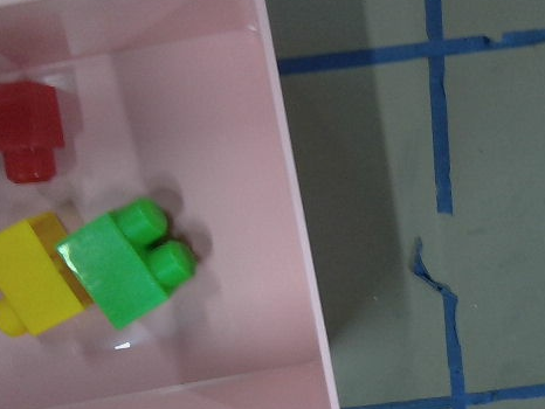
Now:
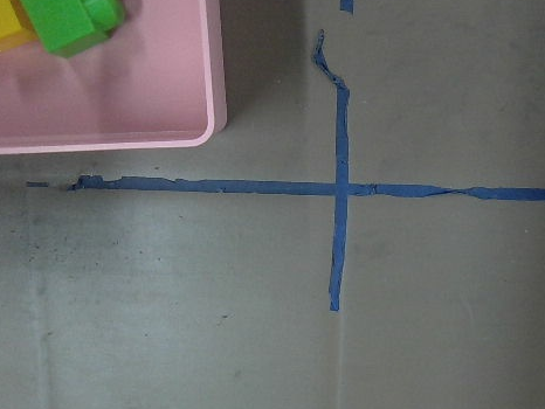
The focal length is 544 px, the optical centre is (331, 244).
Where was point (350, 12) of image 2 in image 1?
[449, 213]
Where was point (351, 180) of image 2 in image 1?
[468, 389]
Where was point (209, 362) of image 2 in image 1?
out of view
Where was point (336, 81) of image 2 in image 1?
[440, 288]
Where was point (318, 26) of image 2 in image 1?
[414, 233]
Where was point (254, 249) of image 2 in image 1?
out of view
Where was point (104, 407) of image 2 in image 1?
out of view
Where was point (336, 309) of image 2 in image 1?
out of view
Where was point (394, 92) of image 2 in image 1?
[508, 291]
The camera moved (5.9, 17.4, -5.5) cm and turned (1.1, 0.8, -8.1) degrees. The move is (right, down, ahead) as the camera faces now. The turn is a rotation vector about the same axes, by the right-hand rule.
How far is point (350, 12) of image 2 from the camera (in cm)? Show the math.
In image 1: (449, 213)
Lens distortion: small
With the camera's turn undone = (449, 213) rotated by (-1.1, -0.8, 8.1) degrees = (443, 240)
Disparity in y = 240 − 12 = 228 px
Pixels from centre = 240 − 244 = -4 px
Depth = (focal length × move down − pixels from centre × move ahead) ÷ disparity = (544 × 17.4 − (-4) × (-5.5)) ÷ 228 = (9465.6 − 22) ÷ 228 = 9443.6 ÷ 228 = 41.4 cm
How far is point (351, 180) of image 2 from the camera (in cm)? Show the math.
In image 1: (468, 389)
Lens distortion: small
With the camera's turn undone = (468, 389) rotated by (-1.1, -0.8, 8.1) degrees = (438, 417)
Disparity in y = 417 − 180 = 237 px
Pixels from centre = 417 − 244 = 173 px
Depth = (focal length × move down − pixels from centre × move ahead) ÷ disparity = (544 × 17.4 − 173 × (-5.5)) ÷ 237 = (9465.6 − (-951.5)) ÷ 237 = 10417.1 ÷ 237 = 44.0 cm
